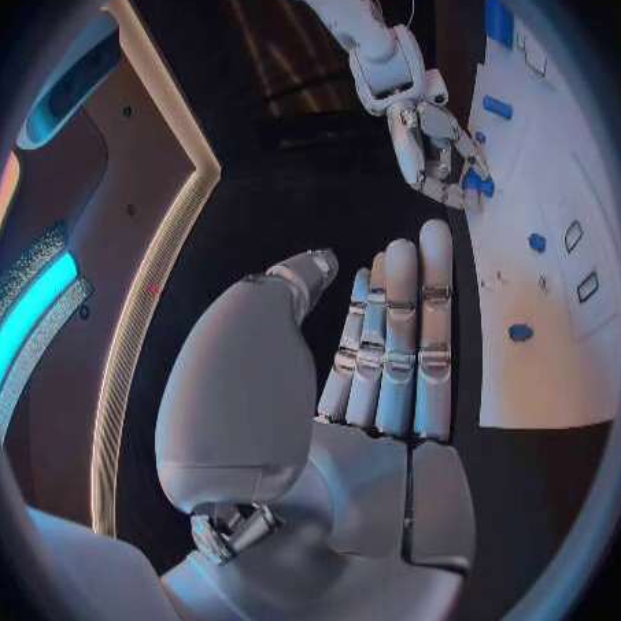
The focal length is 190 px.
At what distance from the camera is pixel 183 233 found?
1316mm

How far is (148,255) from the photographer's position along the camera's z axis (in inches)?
42.96

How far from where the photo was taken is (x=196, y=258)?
45.87 inches

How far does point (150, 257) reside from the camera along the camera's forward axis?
1092 mm

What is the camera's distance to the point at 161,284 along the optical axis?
1124mm

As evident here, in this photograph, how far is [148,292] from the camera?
3.439 feet

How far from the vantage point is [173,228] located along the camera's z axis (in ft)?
4.13

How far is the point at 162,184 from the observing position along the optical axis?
47.66 inches

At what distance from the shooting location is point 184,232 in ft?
4.35
